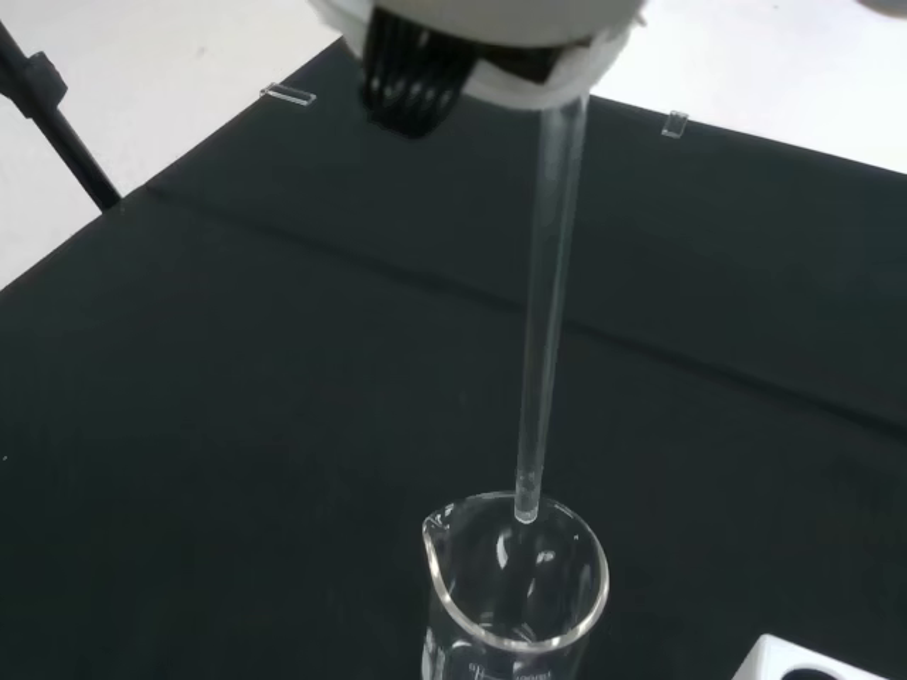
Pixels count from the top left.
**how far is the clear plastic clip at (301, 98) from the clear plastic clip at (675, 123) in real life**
It comes to 345 millimetres.

